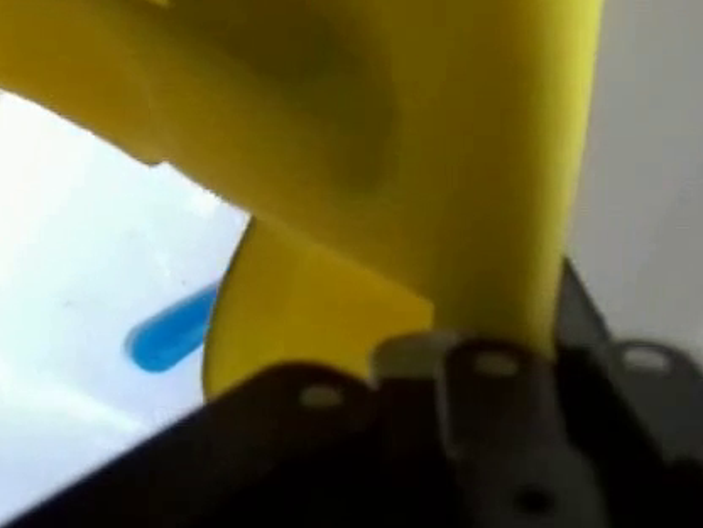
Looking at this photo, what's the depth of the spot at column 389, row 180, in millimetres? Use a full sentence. The camera sees the spot at column 389, row 180 at a depth of 154 mm.
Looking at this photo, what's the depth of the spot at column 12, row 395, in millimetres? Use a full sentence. The camera sees the spot at column 12, row 395 at a depth of 525 mm.
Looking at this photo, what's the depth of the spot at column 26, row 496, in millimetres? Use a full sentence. The camera sees the spot at column 26, row 496 at a depth of 520 mm.
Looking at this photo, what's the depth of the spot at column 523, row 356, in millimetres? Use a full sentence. The camera sees the spot at column 523, row 356 at a depth of 132 mm.
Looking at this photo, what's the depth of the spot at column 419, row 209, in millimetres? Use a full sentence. The camera sees the spot at column 419, row 209 at a depth of 151 mm.
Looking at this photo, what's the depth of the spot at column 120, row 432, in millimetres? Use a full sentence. The camera sees the spot at column 120, row 432 at a depth of 556 mm.
